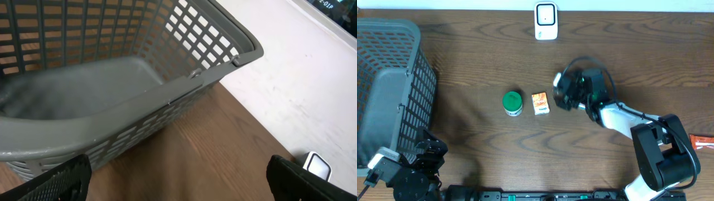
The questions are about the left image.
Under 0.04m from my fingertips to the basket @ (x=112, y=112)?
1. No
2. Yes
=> 1
